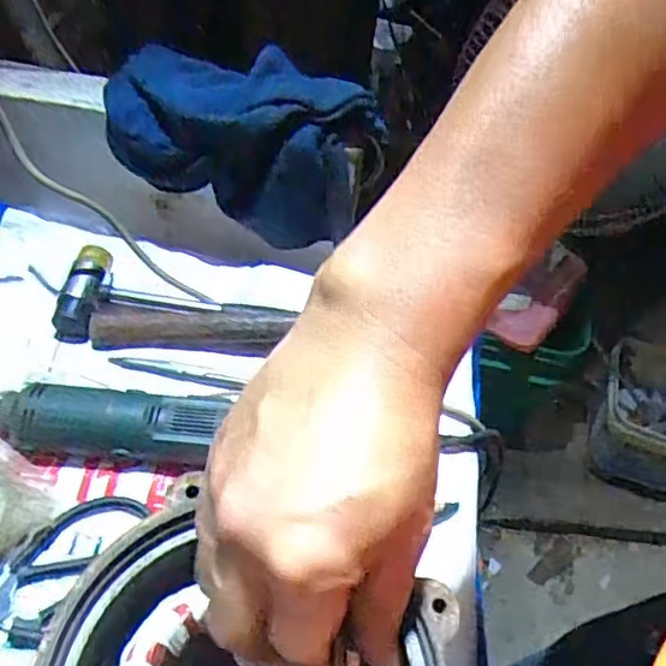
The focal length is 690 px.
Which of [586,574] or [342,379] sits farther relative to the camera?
[586,574]

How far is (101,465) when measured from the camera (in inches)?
19.39

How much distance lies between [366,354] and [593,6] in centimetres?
13.1

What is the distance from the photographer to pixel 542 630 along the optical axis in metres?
1.297

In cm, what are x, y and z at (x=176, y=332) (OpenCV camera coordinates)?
(-12.7, 0.0, 55.4)

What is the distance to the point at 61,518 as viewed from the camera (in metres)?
0.461

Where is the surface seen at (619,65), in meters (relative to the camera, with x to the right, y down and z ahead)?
(0.090, -0.084, 0.216)

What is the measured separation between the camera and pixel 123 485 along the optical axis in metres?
0.488

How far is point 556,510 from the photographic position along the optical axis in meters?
1.383

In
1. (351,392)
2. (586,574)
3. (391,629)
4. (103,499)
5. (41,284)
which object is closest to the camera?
(351,392)

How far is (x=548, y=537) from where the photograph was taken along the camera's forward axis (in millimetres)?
1371

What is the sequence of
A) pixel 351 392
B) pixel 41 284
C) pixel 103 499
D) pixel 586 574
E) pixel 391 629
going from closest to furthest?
pixel 351 392 < pixel 391 629 < pixel 103 499 < pixel 41 284 < pixel 586 574

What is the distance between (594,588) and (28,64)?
129.9 cm

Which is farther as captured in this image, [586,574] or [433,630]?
[586,574]

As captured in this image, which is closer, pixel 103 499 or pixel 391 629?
pixel 391 629

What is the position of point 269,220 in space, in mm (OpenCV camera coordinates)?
(-57, -102, 624)

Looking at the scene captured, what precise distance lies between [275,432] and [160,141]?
1.325 feet

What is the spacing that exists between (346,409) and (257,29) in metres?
0.706

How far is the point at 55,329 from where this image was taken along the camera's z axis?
563 mm

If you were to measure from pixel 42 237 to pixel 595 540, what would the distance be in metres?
1.199

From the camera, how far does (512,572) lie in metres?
1.345

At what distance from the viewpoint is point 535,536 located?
4.500 ft
